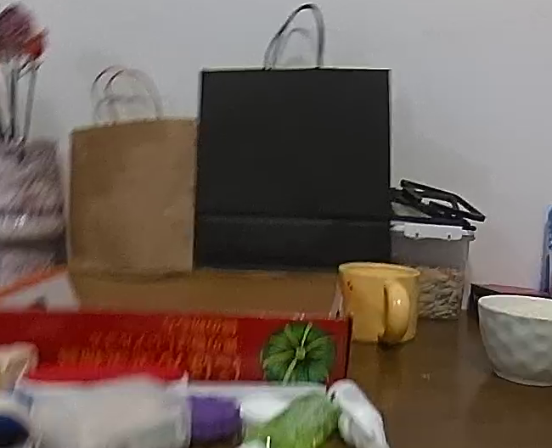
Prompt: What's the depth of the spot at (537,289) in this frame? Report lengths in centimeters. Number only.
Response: 91.4

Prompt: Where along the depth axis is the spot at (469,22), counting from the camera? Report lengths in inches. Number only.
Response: 35.4

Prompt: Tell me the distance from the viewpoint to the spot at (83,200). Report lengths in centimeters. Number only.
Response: 93.1

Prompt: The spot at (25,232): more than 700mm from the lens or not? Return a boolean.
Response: true

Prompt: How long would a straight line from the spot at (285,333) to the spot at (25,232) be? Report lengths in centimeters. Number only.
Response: 53.5

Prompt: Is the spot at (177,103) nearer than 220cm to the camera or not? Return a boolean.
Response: true

